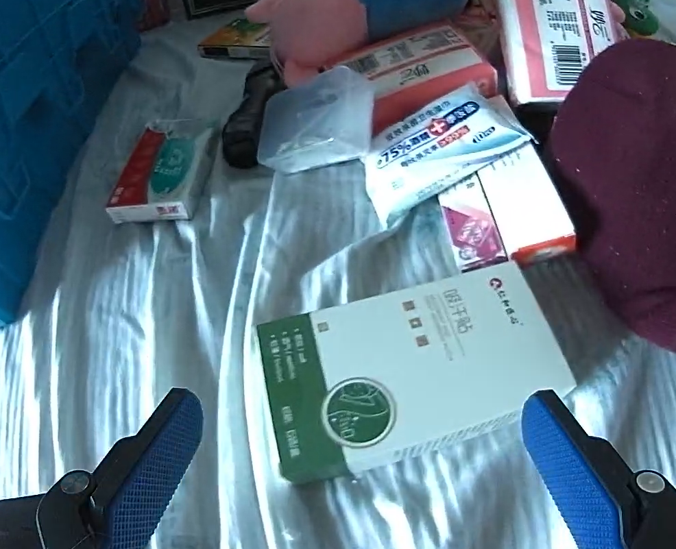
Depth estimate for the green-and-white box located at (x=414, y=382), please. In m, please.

0.176 meters.

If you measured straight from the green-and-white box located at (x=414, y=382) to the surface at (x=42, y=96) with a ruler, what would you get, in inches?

12.7 inches.

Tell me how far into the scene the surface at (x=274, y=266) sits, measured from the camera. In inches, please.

10.0 inches.

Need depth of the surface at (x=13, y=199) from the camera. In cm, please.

22.0 centimeters.

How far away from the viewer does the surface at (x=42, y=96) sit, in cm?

24.3 centimeters.

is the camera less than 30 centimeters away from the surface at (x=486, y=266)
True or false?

True.

